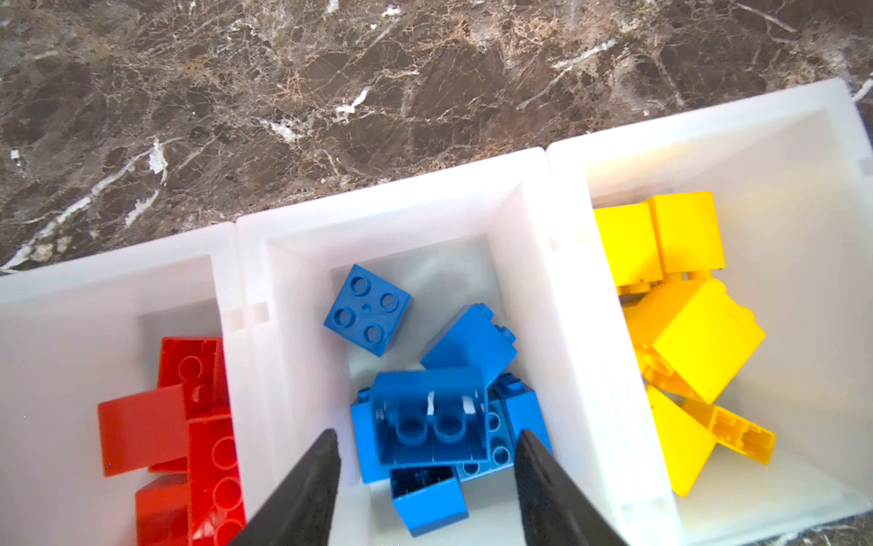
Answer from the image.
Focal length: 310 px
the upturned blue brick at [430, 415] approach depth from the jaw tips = 1.1 in.
